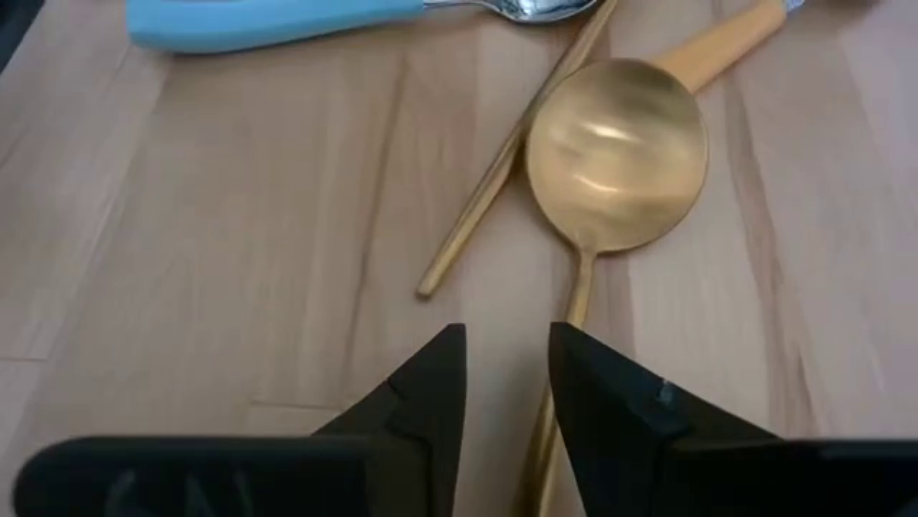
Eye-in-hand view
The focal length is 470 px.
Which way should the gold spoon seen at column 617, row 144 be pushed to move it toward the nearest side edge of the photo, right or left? right
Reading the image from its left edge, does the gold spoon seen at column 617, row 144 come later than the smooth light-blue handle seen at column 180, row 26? yes
